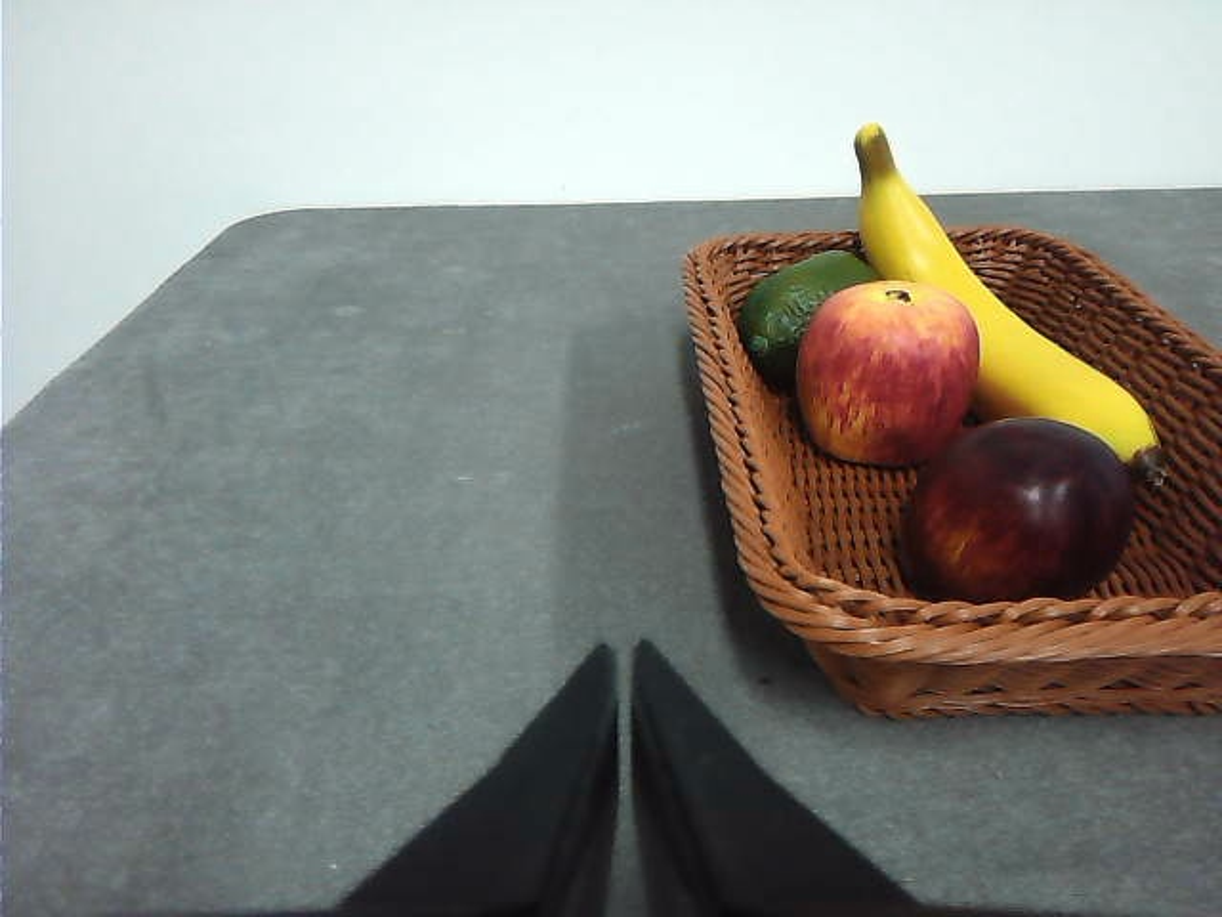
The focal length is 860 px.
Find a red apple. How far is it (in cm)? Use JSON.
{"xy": [888, 352], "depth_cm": 31.8}
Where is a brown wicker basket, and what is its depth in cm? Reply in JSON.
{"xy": [1135, 644], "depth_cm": 20.5}
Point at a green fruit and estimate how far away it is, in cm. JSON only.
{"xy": [778, 306], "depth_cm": 38.6}
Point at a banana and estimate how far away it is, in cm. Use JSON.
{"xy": [1033, 377], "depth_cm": 34.1}
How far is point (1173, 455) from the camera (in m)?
0.320
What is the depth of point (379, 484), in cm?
36.3
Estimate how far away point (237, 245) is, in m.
0.628
